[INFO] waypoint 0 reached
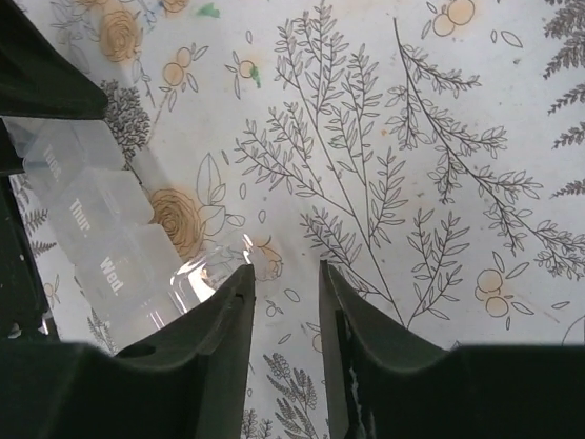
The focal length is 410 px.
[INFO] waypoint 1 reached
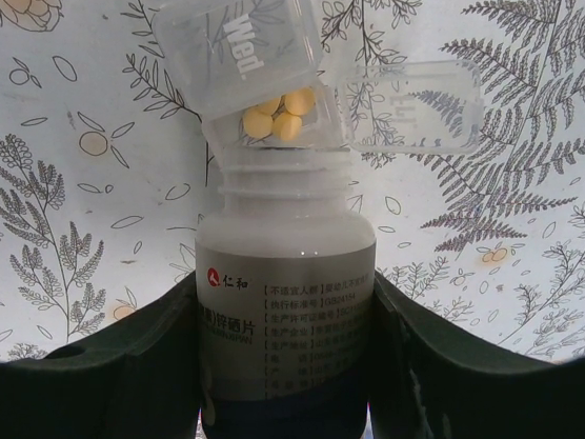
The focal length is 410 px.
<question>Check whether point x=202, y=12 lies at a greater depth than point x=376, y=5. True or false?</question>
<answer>False.</answer>
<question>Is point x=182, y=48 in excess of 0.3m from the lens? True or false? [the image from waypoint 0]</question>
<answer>False.</answer>
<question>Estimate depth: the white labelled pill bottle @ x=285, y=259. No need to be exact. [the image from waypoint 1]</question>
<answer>Roughly 0.09m.</answer>
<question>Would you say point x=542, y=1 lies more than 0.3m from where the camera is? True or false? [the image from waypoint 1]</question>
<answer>False.</answer>
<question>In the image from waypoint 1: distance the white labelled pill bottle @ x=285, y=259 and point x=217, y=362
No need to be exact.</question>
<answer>Roughly 0.03m.</answer>
